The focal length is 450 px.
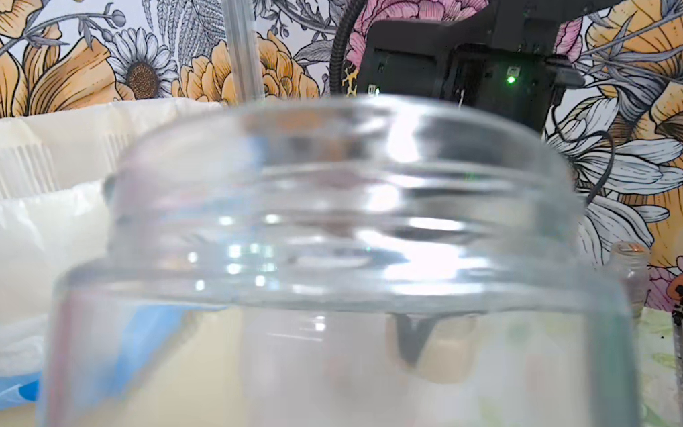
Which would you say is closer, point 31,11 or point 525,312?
point 525,312

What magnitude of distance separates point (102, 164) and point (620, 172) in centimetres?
63.0

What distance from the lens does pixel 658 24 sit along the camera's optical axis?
21.81 inches

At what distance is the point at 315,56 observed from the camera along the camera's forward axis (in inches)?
31.26

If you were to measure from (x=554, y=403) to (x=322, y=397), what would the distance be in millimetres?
55

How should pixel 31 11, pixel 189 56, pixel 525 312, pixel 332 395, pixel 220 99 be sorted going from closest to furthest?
pixel 332 395 < pixel 525 312 < pixel 31 11 < pixel 189 56 < pixel 220 99

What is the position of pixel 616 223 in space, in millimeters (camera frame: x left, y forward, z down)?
(-387, 639, 15)

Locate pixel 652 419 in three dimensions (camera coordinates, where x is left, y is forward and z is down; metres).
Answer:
(-0.306, 0.433, 0.190)

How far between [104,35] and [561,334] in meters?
0.700

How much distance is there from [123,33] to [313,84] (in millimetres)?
303

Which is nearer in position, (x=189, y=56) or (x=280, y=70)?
(x=189, y=56)

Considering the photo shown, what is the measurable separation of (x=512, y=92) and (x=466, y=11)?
419mm

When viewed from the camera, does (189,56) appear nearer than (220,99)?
Yes

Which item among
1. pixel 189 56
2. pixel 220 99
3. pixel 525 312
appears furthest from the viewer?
pixel 220 99

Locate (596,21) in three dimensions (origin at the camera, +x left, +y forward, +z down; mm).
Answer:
(-316, 583, -222)

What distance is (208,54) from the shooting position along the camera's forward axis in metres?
0.803

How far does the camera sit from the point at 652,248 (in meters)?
0.626

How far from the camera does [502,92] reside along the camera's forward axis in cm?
29.1

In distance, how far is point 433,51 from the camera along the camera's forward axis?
0.994ft

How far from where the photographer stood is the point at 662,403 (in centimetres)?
44.9

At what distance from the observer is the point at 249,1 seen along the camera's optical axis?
2.704 feet

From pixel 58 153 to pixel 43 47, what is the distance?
0.799 ft

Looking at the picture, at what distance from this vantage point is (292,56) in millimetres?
817
